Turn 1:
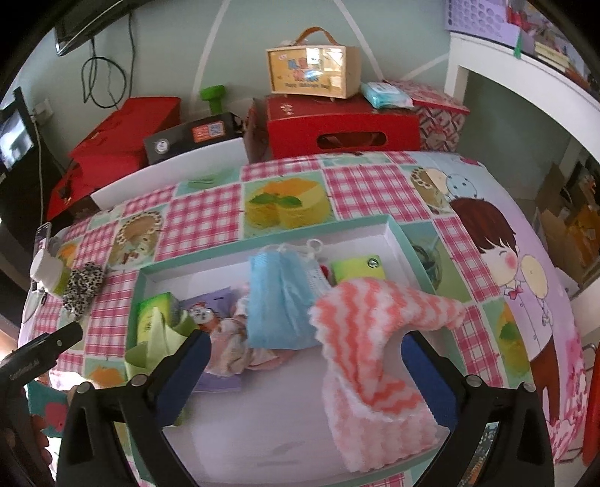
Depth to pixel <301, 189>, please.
30.2 cm
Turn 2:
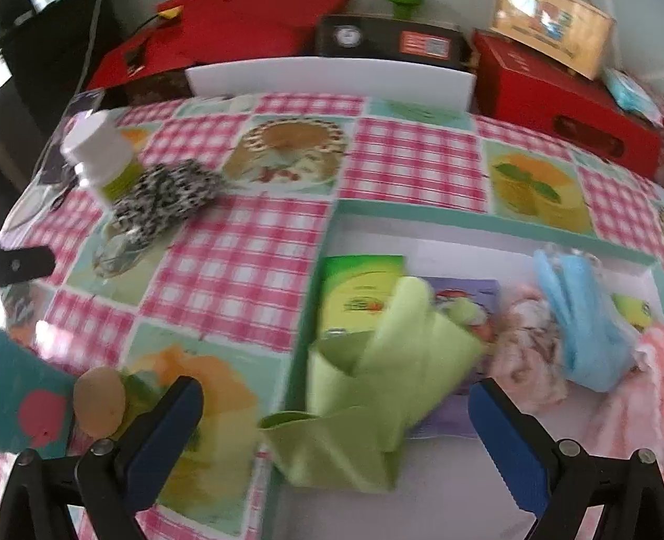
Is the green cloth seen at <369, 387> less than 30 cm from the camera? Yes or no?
Yes
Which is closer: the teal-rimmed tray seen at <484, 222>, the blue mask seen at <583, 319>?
The blue mask
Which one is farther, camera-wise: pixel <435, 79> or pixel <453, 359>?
Pixel <435, 79>
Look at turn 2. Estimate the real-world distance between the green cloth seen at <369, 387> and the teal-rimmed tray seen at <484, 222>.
13.4 cm
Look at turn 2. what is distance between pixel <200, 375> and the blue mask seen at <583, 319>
22.1 cm
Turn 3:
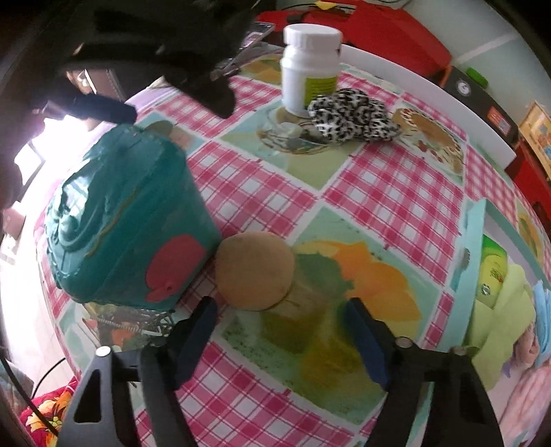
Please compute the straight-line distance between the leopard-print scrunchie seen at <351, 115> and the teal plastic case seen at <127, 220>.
19.9 cm
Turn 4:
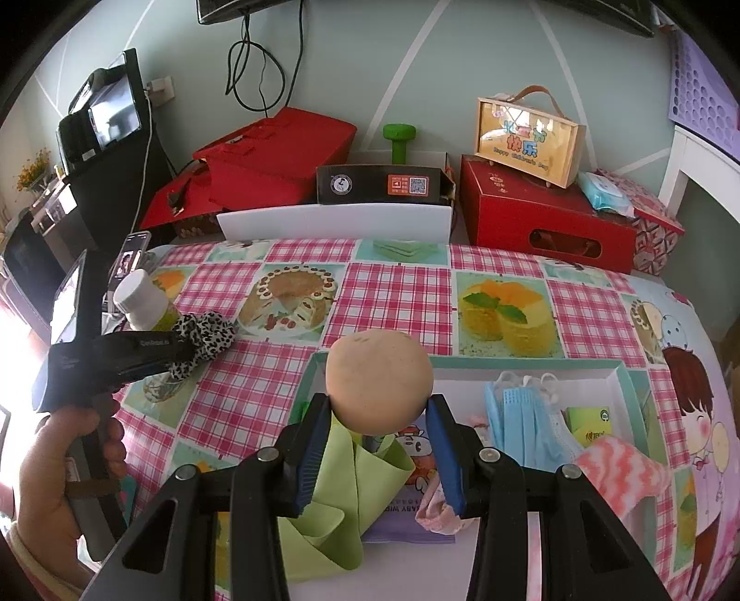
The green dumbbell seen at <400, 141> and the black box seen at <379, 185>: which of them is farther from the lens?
The green dumbbell
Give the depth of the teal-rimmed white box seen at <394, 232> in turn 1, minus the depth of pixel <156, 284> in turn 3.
13.9 cm
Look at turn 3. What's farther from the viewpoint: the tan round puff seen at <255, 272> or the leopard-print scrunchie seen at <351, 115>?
The leopard-print scrunchie
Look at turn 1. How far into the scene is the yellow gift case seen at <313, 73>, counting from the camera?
37.7 cm
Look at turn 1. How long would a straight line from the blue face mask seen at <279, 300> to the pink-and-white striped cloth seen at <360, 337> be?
6.3 cm
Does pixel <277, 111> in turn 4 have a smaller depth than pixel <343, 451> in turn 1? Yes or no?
No
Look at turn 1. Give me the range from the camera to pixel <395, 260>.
22.9 cm
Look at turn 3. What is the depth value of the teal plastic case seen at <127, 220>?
5.7 cm
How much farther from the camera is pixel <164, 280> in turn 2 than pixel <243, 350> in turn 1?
6.1 cm
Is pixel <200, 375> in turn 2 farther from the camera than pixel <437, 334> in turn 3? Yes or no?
Yes
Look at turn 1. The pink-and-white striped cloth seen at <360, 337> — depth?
13.1 cm
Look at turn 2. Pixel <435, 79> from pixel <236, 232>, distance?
29.8 cm
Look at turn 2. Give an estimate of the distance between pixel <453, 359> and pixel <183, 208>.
22.0 cm
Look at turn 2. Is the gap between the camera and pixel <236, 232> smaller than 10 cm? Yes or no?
No
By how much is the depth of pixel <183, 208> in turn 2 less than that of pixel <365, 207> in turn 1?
4.3 cm
